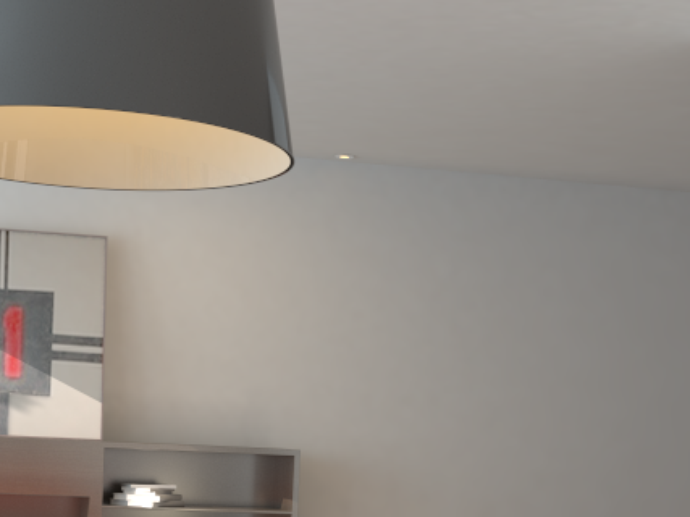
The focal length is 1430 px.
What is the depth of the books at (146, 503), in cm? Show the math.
Opposite edges: (108, 504), (184, 504)
Real span ≈ 48.2 cm
Span in pixels = 184 - 108 = 76 px
Depth = focal length * real span / span in pixels = 1430 * 48.2 / 76 = 906.9 cm
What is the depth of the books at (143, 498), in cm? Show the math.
Opposite edges: (111, 499), (182, 499)
Real span ≈ 45.0 cm
Span in pixels = 182 - 111 = 71 px
Depth = focal length * real span / span in pixels = 1430 * 45.0 / 71 = 906.3 cm
